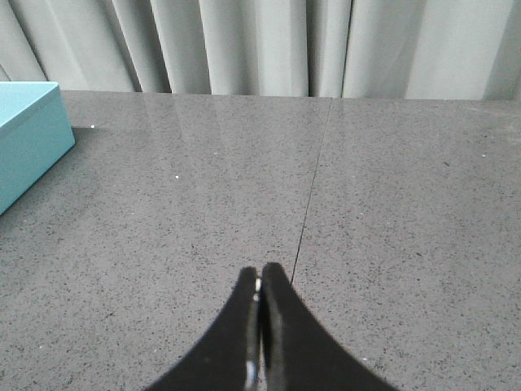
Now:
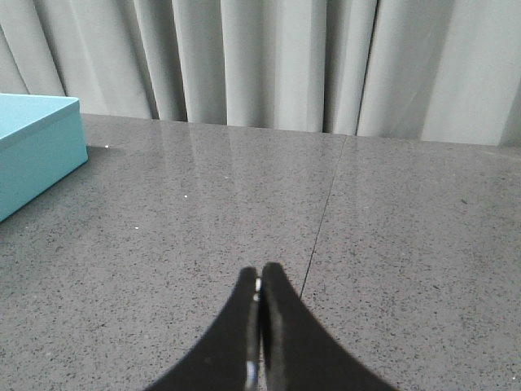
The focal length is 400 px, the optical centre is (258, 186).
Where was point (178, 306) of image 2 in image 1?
[180, 291]
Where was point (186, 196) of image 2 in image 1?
[177, 177]
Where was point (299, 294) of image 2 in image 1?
[292, 272]
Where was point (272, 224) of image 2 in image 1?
[263, 201]
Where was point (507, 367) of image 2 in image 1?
[483, 328]
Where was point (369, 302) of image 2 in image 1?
[357, 274]
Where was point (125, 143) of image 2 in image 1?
[111, 122]
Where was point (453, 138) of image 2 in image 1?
[438, 93]
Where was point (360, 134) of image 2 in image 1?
[345, 96]
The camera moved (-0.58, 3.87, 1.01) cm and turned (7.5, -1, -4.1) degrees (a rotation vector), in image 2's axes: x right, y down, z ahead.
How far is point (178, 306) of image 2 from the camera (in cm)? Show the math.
Same point in image 1: (180, 291)
Lens distortion: small
Without the rotation = (180, 291) rotated by (-7.5, 1, 4.1) degrees = (174, 343)
Disparity in y = 343 − 306 = 37 px
Pixels from centre = 343 − 186 = 157 px
Depth = (focal length × move down − pixels from centre × move ahead) ÷ disparity = (400 × 3.87 − 157 × 1.01) ÷ 37 = (1548 − 158.57) ÷ 37 = 1389.43 ÷ 37 = 37.6 cm
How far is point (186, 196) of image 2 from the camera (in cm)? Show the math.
Same point in image 1: (177, 177)
Lens distortion: small
Without the rotation = (177, 177) rotated by (-7.5, 1, 4.1) degrees = (183, 224)
Disparity in y = 224 − 196 = 28 px
Pixels from centre = 224 − 186 = 38 px
Depth = (focal length × move down − pixels from centre × move ahead) ÷ disparity = (400 × 3.87 − 38 × 1.01) ÷ 28 = (1548 − 38.38) ÷ 28 = 1509.62 ÷ 28 = 53.9 cm
